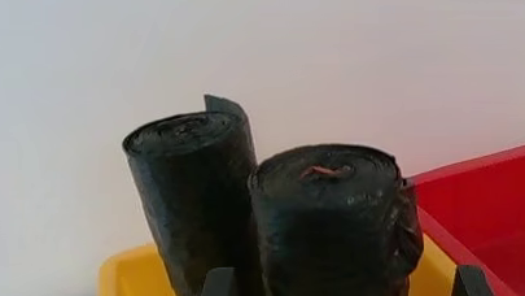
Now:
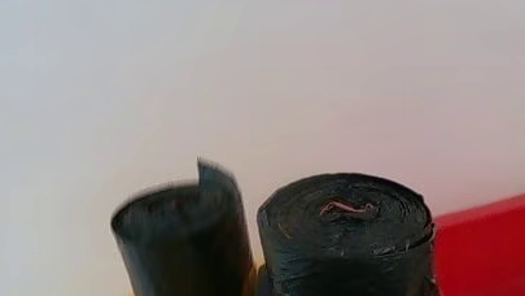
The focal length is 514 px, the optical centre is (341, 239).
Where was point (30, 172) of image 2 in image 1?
[41, 129]
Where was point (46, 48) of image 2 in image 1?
[53, 3]
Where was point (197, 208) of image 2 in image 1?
[205, 129]
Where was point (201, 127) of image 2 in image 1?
[207, 83]
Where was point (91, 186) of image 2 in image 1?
[100, 143]
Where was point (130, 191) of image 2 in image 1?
hidden
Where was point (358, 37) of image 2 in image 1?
out of view
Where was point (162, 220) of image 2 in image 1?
[171, 138]
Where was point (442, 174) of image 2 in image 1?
[446, 131]
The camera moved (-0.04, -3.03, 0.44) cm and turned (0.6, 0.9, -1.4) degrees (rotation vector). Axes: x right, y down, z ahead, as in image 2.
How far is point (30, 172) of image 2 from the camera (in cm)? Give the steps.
In image 1: (41, 129)
Lens distortion: small
Without the rotation = (41, 129) rotated by (-0.6, -0.9, 1.4) degrees = (34, 126)
Parallax in y = 126 - 172 = -46 px
Pixels from centre = 126 - 239 = -113 px
Depth = (focal length * move down - pixels from centre * move ahead) / parallax = (514 * (-3.03) - (-113) * 0.44) / (-46) = (-1557.42 - (-49.72)) / (-46) = -1507.7 / (-46) = 32.8 cm
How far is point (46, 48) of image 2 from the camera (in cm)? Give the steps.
In image 1: (53, 3)
Lens distortion: too large to triangulate
Depth ≈ 29.2 cm
